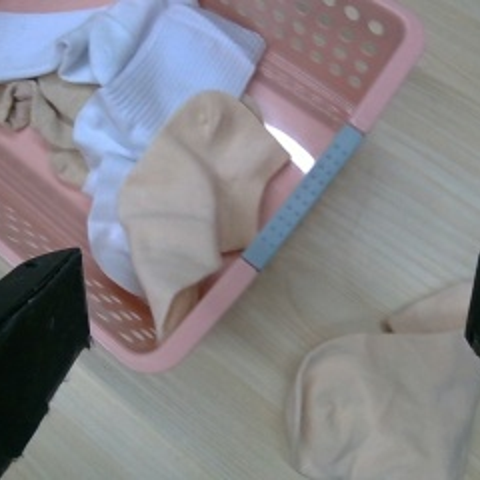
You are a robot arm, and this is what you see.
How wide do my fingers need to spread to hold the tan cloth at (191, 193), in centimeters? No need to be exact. approximately 7 cm
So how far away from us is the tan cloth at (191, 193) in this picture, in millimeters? approximately 241 mm
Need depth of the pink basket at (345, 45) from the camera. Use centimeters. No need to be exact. approximately 25 cm
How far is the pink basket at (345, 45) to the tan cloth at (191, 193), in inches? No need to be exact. approximately 5 in
